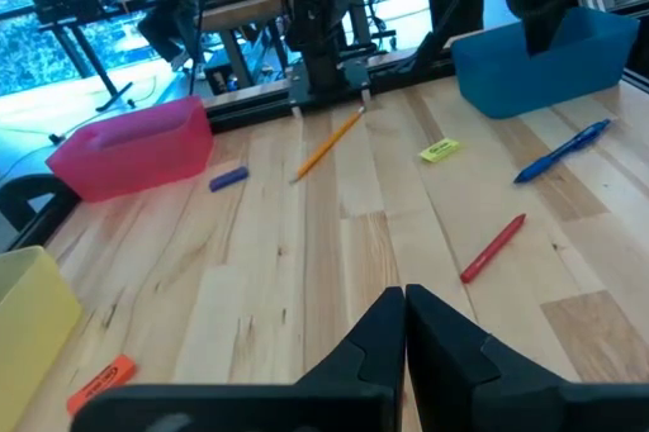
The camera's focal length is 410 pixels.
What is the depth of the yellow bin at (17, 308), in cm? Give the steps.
Actual size ~ 13.6 cm
Edge pixels: (17, 251), (17, 421)
Apparent size = 421 - 251 = 170 px
Depth = focal length * actual size / apparent size = 410 * 13.6 / 170 = 32.8 cm
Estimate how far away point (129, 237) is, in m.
0.454
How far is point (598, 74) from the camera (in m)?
0.466
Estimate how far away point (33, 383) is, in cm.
30.5
